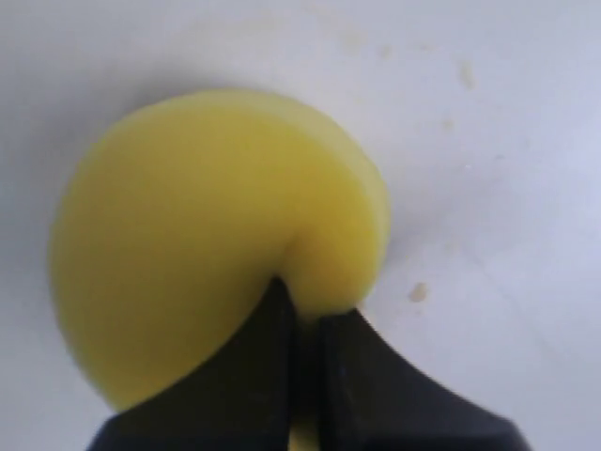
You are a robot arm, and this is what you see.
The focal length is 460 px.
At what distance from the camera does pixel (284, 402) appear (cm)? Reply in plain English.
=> Pixel (284, 402) lies at roughly 6 cm from the camera.
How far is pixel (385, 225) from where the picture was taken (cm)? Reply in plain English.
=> From where the picture was taken, pixel (385, 225) is about 13 cm away.
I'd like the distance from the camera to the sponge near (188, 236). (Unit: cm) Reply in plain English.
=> In this image, the depth of the sponge near (188, 236) is roughly 12 cm.
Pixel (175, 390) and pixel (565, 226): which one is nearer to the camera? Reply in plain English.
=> From the camera's viewpoint, the closer of pixel (175, 390) and pixel (565, 226) is pixel (175, 390).
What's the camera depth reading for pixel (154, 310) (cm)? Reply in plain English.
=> The camera sees pixel (154, 310) at a depth of 12 cm.
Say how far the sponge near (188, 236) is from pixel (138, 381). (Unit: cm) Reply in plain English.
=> The segment joining the sponge near (188, 236) and pixel (138, 381) has a length of 4 cm.
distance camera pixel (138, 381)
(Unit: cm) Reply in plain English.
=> Seen from the camera, pixel (138, 381) lies at a depth of 13 cm.
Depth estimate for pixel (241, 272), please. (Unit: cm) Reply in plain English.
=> Pixel (241, 272) appears at a camera distance of 12 cm.
